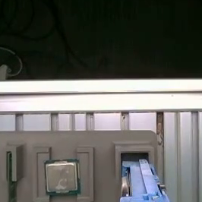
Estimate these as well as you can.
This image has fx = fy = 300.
measured depth of the chip seen at (x=62, y=177): 31.6 cm
true width of the chip seen at (x=62, y=177): 3.6 cm
